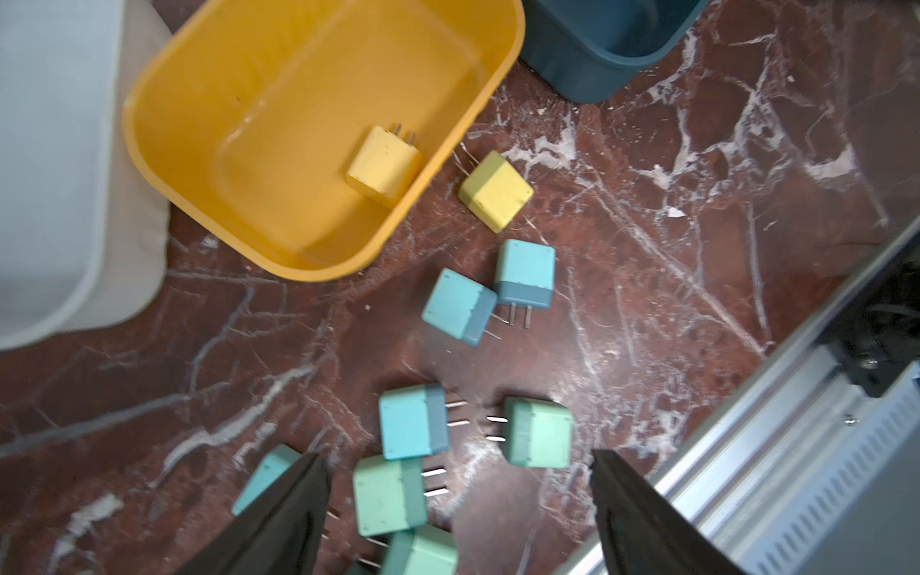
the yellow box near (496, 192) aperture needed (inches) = 1.8
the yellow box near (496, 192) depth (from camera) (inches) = 9.7
